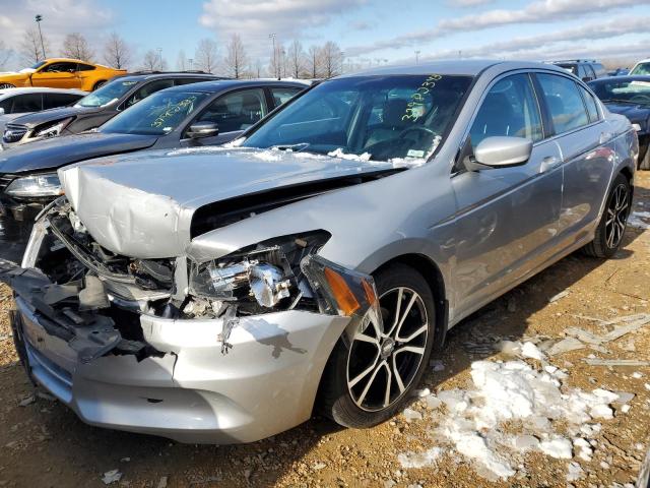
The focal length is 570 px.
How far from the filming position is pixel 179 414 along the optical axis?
7.21 ft

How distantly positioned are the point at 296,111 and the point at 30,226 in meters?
2.22

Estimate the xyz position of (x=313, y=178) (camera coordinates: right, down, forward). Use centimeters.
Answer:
(-5, -30, 260)

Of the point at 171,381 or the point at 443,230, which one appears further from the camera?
the point at 443,230

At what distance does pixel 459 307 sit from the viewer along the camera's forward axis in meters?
3.10

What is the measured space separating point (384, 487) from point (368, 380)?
45cm

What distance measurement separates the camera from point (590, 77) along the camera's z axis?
17.7 m

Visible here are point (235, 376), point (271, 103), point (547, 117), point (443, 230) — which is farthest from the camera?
point (271, 103)

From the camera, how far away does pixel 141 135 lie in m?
5.76

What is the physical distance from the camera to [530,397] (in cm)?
294

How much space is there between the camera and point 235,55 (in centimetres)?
5397

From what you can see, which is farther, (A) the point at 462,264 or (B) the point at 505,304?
(B) the point at 505,304

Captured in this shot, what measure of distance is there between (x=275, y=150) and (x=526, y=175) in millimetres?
1530

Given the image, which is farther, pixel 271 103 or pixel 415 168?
pixel 271 103

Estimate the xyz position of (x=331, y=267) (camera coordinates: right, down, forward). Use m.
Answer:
(0.03, 0.09, 2.17)

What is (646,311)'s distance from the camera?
403 cm

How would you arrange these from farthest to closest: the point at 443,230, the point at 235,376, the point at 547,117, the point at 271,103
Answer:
the point at 271,103 > the point at 547,117 > the point at 443,230 > the point at 235,376

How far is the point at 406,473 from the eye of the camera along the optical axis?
95.3 inches

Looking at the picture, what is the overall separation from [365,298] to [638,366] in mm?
1995

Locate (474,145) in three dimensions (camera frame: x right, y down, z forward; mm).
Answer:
(834, -546, 3148)

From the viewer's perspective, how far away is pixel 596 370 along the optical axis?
10.6ft

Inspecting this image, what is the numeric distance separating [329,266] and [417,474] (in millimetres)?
1004

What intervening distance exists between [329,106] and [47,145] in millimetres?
2934
